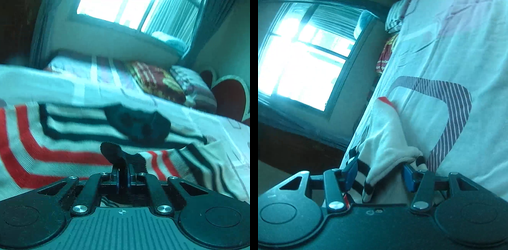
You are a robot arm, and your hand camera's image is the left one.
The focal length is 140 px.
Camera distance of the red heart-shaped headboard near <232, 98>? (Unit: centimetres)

Roughly 139.7 cm.

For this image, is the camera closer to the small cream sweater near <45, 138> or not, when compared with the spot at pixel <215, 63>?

yes

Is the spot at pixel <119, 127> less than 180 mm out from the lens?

no

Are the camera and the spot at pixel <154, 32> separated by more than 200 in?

no

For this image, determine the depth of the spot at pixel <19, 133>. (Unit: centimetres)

The spot at pixel <19, 133> sits about 15.4 cm away.

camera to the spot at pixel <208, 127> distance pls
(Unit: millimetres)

424 mm, roughly.

